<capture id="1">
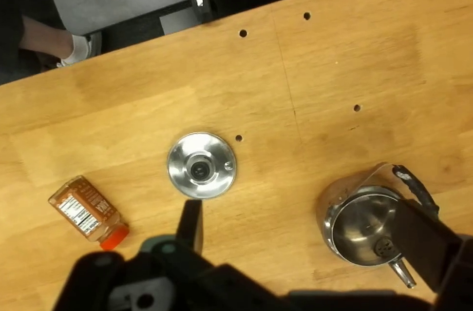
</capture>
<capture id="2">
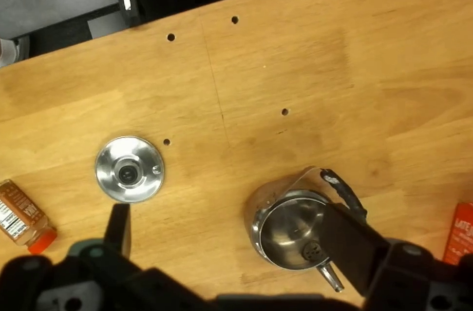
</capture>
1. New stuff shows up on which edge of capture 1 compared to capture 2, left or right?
left
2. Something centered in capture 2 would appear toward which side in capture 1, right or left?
right
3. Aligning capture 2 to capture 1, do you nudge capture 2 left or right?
right
